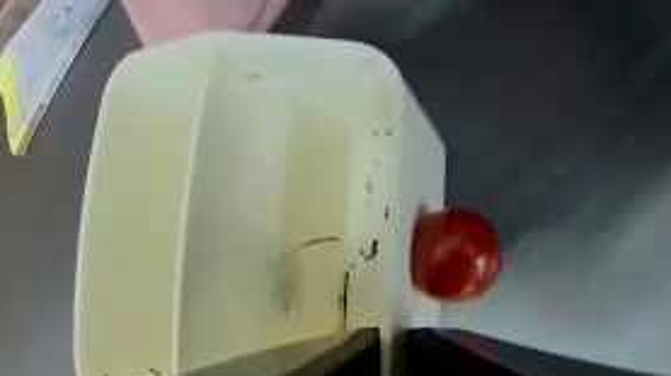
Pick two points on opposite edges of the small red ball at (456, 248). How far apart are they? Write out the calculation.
Real size ≈ 3.2 cm
Edge pixels: (456, 209), (456, 302)
Size in the image = 302 - 209 = 93 px
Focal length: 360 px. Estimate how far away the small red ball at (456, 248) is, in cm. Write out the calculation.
Distance = focal length × real size / size in the image = 360 × 3.2 / 93 = 12.4 cm
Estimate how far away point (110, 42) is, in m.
0.311
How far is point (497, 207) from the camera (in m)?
0.164
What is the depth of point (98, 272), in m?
0.118
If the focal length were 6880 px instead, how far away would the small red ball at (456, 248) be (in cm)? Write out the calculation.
Distance = focal length × real size / size in the image = 6880 × 3.2 / 93 = 236.7 cm
